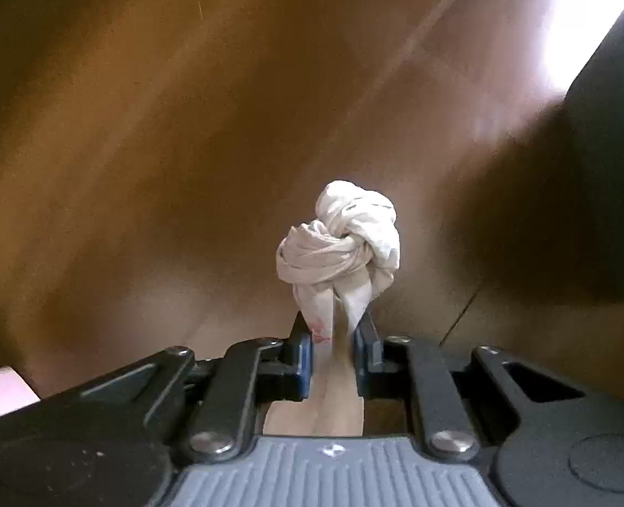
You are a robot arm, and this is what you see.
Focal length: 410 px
depth of the spot at (544,259)
(Unit: centimetres) Leave out the unit. 27.3
How far does the spot at (99,27) lie from the point of view of this shot (centimetres)? Leave out the unit. 29.9
What distance separates the spot at (49,37) from the camera (centimetres)? Leave out the unit. 30.1
distance camera the spot at (608,358)
(Unit: centimetres) Leave out the unit. 26.3
So how far is the spot at (608,358) from the spot at (544,259) (centimetres)? Leave out the unit. 10.8
I want to know how far the spot at (192,78) is from the camera. (Unit: centimetres) Leave out the unit. 29.2
depth of the spot at (235,136)
(Unit: centimetres) Leave out the unit. 28.8
